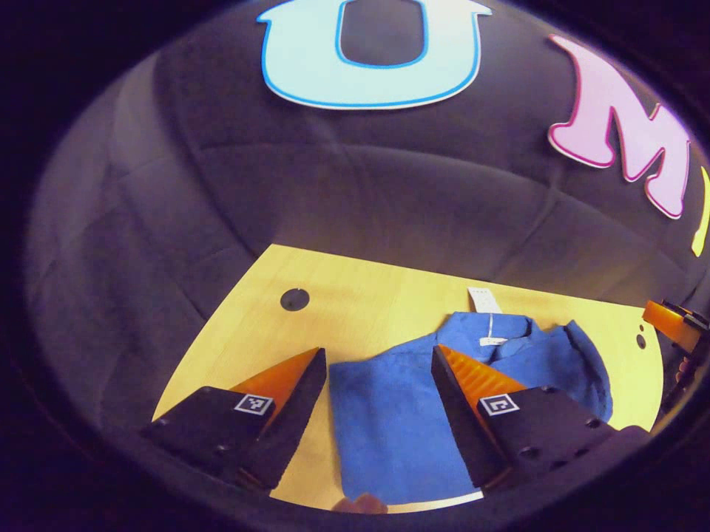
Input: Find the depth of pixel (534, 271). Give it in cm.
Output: 35.9
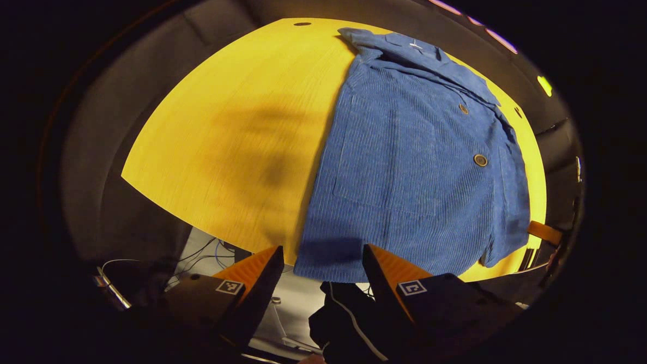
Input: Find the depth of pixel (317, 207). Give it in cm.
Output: 14.9
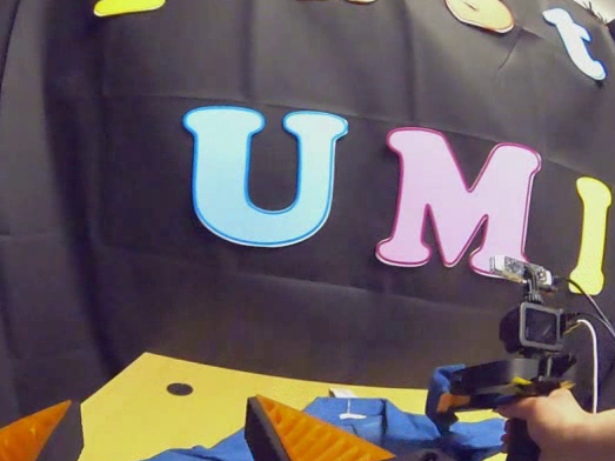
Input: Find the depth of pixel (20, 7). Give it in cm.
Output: 57.8
